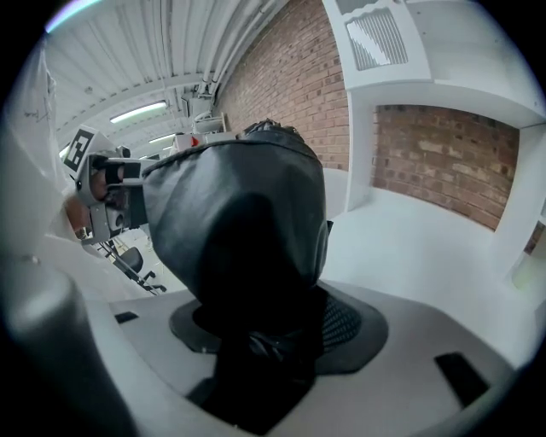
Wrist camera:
Measured from the camera, the point at x=290, y=257 is seven centimetres away.
The camera is separated from the point at x=390, y=174 by fifty-three centimetres.
From the viewpoint, the point at x=258, y=99 is farther than the point at x=273, y=180 by approximately one hundred ten centimetres.
